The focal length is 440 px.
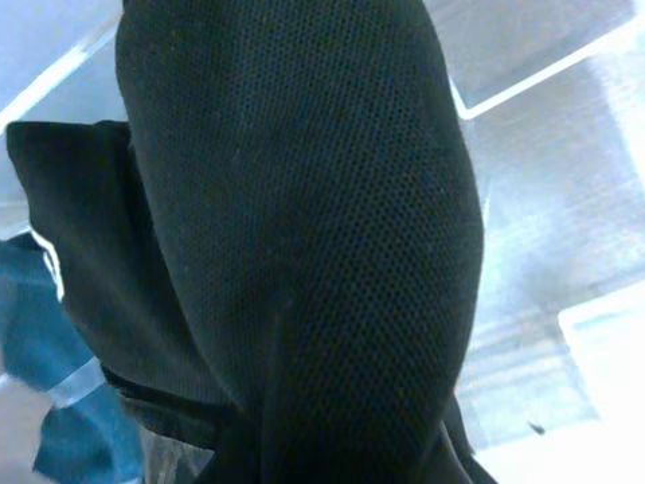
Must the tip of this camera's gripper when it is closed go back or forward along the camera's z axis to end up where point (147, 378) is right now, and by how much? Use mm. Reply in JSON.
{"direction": "forward", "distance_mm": 43}

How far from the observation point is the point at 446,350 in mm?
67

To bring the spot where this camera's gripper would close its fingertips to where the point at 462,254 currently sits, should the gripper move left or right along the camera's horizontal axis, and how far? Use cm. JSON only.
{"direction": "right", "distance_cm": 2.7}

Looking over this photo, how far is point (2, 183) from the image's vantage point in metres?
0.266

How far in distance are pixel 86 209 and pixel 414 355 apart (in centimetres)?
11.7

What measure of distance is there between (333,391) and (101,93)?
0.235 meters

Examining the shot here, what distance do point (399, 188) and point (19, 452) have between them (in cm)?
39.4

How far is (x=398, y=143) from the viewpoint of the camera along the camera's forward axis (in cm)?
7.2

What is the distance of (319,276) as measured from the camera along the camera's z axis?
69mm

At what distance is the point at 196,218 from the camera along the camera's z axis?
0.270ft

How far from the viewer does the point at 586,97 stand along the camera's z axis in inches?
7.30

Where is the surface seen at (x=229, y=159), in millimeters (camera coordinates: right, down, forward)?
(-17, -15, 78)

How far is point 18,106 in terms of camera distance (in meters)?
0.249

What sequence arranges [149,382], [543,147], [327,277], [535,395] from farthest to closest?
[535,395] > [543,147] > [149,382] > [327,277]

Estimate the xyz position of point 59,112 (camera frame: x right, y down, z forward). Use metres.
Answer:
(-0.152, -0.075, 0.243)

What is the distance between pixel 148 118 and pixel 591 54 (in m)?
0.181

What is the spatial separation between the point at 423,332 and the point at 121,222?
10.4 cm

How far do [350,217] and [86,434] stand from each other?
205 mm

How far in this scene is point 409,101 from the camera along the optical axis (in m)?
0.074

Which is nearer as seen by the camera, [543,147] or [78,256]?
[78,256]

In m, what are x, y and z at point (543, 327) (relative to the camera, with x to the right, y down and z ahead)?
(0.106, 0.041, 0.214)

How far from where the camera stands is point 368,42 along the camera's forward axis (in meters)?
0.075

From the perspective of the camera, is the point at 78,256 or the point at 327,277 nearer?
the point at 327,277

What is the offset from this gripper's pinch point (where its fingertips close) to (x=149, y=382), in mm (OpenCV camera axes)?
(-51, 11, 43)

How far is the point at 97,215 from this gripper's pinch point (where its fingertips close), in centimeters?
8.9

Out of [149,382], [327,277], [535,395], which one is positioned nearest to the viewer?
[327,277]

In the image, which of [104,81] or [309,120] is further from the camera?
[104,81]
